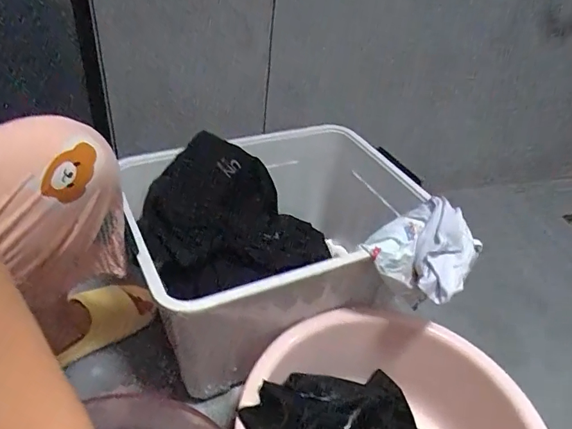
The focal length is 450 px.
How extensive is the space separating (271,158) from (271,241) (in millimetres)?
181

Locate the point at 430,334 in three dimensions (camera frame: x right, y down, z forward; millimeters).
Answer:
(225, 187, 702)

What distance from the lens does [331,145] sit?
847mm

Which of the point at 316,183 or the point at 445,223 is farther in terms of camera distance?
the point at 316,183

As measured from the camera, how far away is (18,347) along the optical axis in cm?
27.7

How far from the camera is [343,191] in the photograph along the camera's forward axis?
901 millimetres

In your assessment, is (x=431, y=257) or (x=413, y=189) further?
(x=413, y=189)

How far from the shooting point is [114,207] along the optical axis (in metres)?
0.529

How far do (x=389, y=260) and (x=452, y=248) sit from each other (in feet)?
0.274

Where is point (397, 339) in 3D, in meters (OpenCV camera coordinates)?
(0.187, 0.208, 0.751)

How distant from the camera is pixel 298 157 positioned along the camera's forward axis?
890mm

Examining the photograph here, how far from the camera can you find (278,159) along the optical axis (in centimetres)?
90.2

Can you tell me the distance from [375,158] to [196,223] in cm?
33.2

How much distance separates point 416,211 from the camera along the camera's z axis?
0.670 metres

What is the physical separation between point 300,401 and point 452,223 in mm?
313

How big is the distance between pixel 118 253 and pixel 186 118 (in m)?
0.252

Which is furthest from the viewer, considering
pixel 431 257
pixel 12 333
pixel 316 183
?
pixel 316 183

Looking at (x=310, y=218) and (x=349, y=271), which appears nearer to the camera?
(x=349, y=271)

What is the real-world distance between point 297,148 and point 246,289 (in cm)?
41.7

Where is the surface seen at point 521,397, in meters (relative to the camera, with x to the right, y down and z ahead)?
(0.313, 0.243, 0.597)

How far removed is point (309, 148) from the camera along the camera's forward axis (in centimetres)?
86.4

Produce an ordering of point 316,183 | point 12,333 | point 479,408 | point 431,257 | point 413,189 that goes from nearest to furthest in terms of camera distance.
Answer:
point 12,333
point 431,257
point 479,408
point 413,189
point 316,183

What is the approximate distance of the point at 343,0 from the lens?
531 mm
